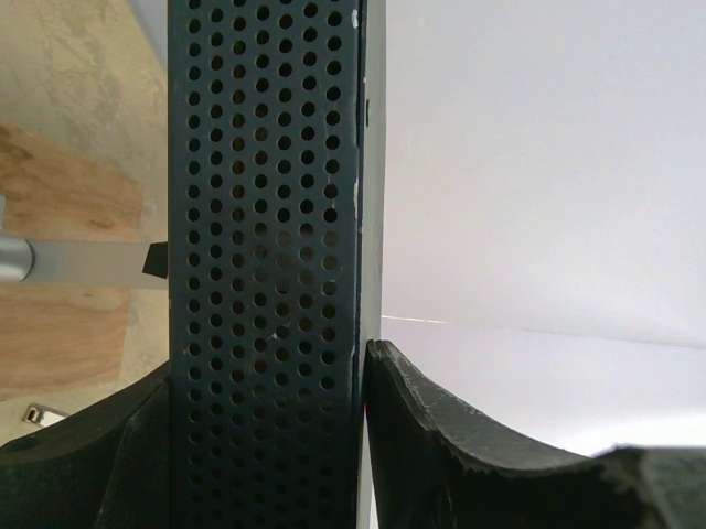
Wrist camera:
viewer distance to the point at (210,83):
9.6 centimeters
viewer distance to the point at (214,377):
10.0 centimeters
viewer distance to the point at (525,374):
98.3 centimeters
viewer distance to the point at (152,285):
30.4 centimeters
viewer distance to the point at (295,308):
9.7 centimeters
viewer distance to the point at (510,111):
58.4 centimeters
